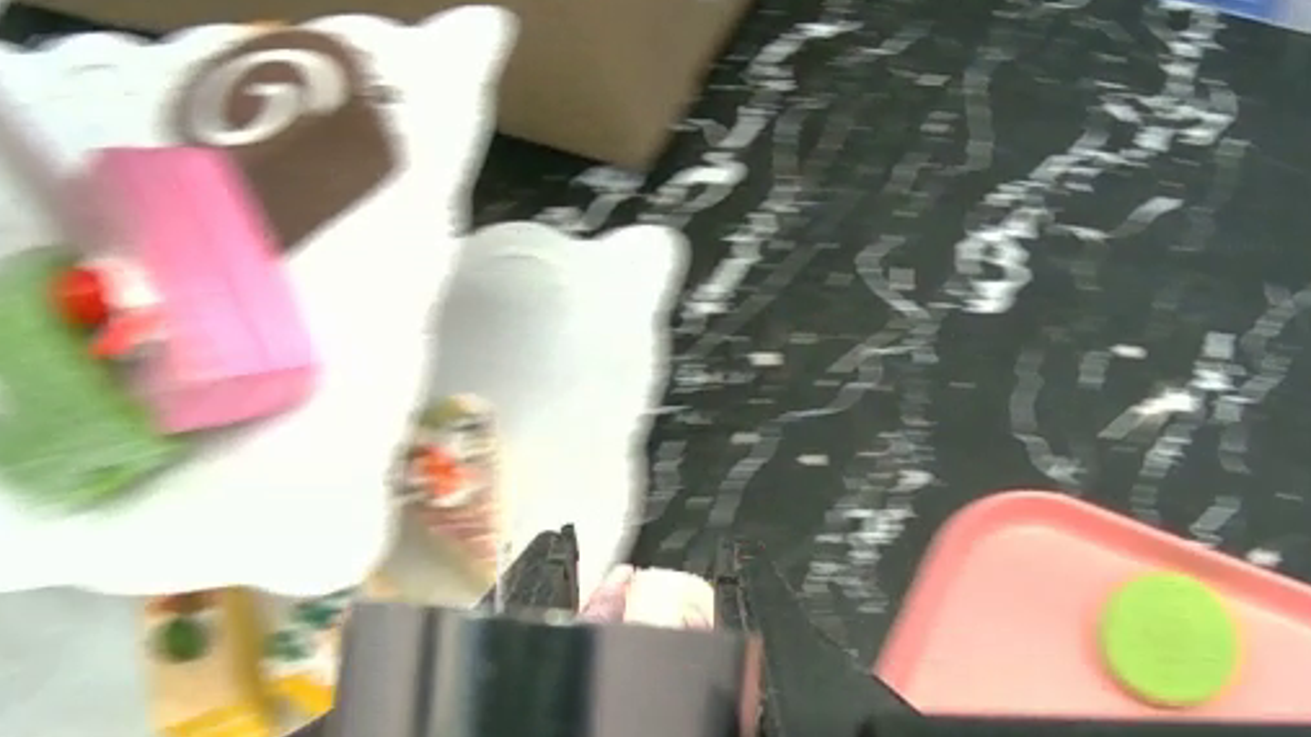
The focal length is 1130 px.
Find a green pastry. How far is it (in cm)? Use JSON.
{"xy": [29, 402], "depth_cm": 24.8}
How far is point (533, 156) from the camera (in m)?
0.508
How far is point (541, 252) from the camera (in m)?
0.454
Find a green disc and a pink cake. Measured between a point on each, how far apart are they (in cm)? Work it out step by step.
Green disc: at (1172, 647), depth ≈ 35.1 cm
Pink cake: at (166, 210), depth ≈ 26.5 cm
Offset across the image ≈ 30.0 cm
Depth offset = 35.1 - 26.5 = 8.6 cm
Distance = √(offset across the image² + depth offset²) = √(30.0² + 8.6²) = 31.2 cm
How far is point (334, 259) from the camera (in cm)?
31.1
